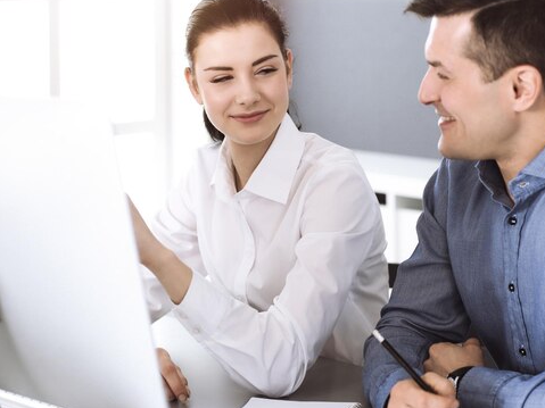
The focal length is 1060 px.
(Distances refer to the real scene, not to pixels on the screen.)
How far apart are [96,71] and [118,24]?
25 centimetres

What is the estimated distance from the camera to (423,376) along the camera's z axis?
1.73 metres

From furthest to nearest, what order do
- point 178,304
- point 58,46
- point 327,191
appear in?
point 58,46
point 327,191
point 178,304

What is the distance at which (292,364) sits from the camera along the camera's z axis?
186 centimetres

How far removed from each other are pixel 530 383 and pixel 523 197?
34 centimetres

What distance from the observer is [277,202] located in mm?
2253

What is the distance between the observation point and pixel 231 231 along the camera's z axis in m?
2.30

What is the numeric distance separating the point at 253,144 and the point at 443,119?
21.7 inches

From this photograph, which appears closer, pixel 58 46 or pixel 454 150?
pixel 454 150

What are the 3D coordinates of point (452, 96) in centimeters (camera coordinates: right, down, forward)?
(31, -19, 184)

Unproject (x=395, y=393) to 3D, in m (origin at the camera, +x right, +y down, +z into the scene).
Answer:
(0.20, 0.30, 1.68)

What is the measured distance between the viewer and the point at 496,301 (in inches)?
76.4

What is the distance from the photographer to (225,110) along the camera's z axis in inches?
86.9

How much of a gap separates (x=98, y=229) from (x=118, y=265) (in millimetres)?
48

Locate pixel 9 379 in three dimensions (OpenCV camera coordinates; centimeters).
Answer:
(-36, 24, 147)

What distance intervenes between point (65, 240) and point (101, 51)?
3.27m

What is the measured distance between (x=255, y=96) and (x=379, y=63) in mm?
2218

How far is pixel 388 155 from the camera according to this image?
4.35 metres

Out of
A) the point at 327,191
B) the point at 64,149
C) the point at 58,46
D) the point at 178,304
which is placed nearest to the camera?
the point at 64,149

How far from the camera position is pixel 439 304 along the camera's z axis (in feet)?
6.64

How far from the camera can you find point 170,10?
468 cm

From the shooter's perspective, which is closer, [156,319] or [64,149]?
[64,149]

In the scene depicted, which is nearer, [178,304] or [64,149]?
[64,149]
